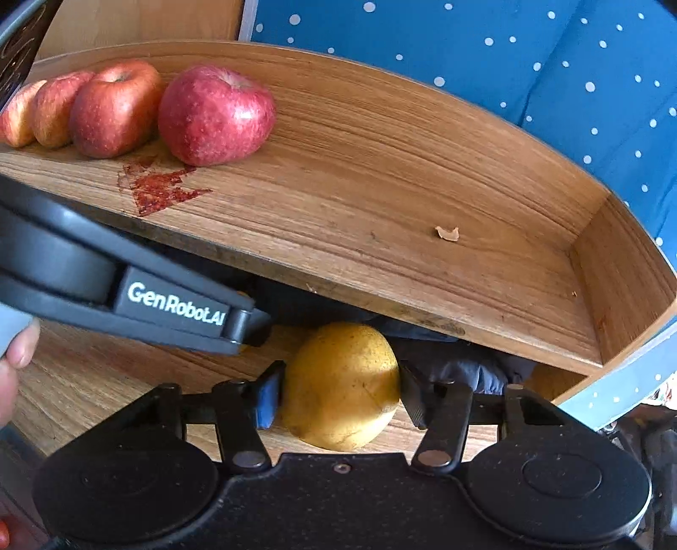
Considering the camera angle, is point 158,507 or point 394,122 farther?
point 394,122

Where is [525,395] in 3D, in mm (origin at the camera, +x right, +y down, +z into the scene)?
(55, 31, 80)

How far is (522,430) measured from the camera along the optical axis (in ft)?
0.202

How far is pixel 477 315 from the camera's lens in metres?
0.142

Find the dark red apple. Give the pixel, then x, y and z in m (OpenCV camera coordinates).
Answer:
[214,114], at (-0.064, -0.088, 0.130)

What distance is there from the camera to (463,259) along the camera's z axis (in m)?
0.165

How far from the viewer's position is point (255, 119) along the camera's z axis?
0.144 metres

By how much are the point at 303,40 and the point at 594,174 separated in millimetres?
227

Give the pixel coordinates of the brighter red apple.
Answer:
(112, 108)

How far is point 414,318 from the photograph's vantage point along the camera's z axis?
14.1 centimetres

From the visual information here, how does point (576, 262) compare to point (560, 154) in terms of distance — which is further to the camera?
point (576, 262)

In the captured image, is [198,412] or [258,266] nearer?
[198,412]

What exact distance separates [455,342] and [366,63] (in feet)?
0.584

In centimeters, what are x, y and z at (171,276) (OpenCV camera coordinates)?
(-3.8, -0.3, 6.2)

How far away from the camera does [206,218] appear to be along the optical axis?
0.140m

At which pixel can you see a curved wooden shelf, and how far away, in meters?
[381, 178], 0.195 meters

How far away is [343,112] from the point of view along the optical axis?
0.574 ft

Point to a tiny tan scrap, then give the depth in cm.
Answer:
(447,233), 17.3 cm

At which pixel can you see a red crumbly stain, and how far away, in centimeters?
(159, 188), 14.5 centimeters

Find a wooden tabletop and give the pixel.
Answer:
(85, 381)

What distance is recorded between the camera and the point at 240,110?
135 mm

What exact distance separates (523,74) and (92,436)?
26.2 cm

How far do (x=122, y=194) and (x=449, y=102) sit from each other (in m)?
0.197
